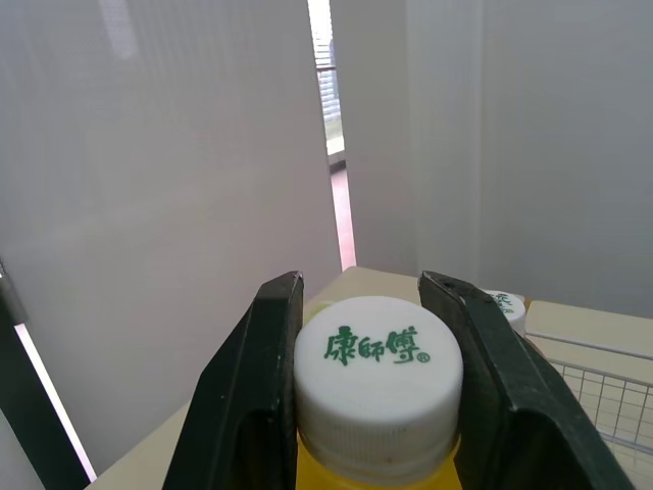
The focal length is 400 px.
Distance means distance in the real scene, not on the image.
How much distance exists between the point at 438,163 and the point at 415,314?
87.6 centimetres

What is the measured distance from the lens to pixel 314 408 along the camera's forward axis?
0.216 ft

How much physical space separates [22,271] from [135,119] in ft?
0.83

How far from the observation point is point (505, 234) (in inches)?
35.13

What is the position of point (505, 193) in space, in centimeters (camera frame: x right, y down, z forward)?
(38.2, -11.5, 86.1)

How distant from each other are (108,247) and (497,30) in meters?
0.81

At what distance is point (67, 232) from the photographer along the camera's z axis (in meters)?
0.54

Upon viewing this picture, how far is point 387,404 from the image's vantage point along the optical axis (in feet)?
0.21

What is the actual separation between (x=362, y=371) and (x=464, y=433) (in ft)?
0.07

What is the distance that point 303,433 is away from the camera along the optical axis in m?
0.07

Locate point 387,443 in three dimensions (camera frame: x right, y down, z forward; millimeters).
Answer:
(9, 30, 62)

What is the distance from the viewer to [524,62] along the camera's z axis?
786 mm

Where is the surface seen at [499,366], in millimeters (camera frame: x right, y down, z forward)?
(27, 18, 62)

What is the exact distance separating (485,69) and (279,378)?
2.944ft

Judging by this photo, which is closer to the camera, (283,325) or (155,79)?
(283,325)

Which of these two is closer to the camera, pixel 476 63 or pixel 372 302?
pixel 372 302

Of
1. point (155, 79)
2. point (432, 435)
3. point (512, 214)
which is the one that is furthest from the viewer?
point (512, 214)

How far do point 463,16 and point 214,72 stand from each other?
19.46 inches

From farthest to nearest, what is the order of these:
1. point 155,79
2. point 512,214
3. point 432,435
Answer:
point 512,214 → point 155,79 → point 432,435

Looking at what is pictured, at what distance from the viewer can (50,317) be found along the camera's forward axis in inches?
21.76

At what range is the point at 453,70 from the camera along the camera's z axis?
0.82 metres

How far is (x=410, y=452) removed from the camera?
6.4cm

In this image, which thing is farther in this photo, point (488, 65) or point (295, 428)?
point (488, 65)
